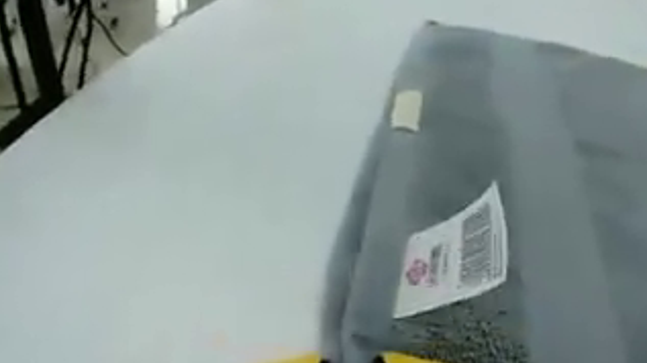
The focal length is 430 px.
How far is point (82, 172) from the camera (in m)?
0.189
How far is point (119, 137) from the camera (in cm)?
21.5
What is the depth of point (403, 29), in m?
0.373
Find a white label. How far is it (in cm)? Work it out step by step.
Position in the image: (454, 262)
Edge pixels: (396, 299), (504, 228)
Size in the image = √((504 − 396)² + (299 − 228)²) = 129 px
Real size ≈ 4.4 cm
Distance = focal length × real size / size in the image = 430 × 4.4 / 129 = 14.7 cm
